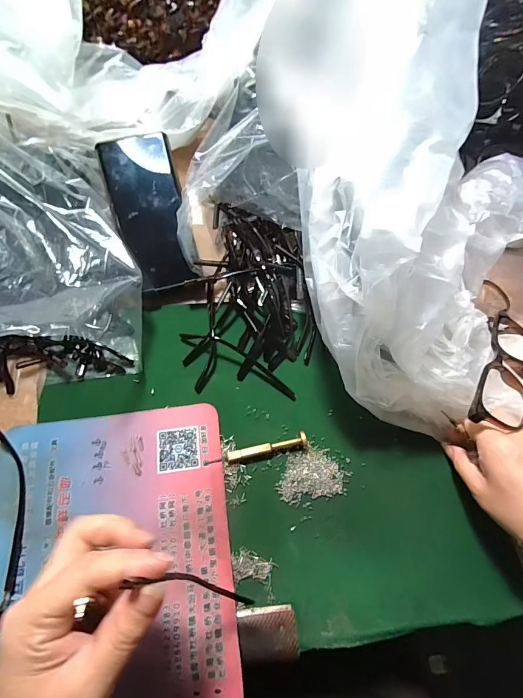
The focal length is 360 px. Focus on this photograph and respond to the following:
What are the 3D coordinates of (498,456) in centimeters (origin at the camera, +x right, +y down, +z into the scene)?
(18.2, 8.3, 27.5)

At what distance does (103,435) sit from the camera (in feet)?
1.11

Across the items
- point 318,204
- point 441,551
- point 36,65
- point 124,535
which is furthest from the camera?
point 36,65

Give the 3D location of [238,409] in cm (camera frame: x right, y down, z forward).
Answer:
(-2.2, 6.0, 35.4)

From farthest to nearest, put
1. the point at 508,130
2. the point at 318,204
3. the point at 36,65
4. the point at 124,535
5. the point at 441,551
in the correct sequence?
the point at 508,130
the point at 36,65
the point at 441,551
the point at 318,204
the point at 124,535

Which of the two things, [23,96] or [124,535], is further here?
[23,96]

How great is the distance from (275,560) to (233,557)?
0.118ft

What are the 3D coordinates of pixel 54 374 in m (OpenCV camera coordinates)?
(-0.207, 0.026, 0.359)

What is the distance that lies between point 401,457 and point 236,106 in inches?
16.01

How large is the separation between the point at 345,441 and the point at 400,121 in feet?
0.88

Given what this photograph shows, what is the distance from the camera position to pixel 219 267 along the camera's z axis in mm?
391

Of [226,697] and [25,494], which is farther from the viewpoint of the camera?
[25,494]

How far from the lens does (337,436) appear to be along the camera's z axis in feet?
1.13

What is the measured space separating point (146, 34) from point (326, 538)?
2.020 ft

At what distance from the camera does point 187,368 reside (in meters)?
0.37

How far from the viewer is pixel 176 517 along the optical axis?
0.31 metres

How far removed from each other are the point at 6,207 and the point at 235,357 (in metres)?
0.24

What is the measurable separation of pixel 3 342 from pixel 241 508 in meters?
0.28

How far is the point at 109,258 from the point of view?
0.33 m

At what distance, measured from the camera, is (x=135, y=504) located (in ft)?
1.03

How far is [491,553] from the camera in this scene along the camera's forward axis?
0.31 m

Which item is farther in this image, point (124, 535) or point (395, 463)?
point (395, 463)

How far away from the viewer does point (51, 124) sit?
39.1cm
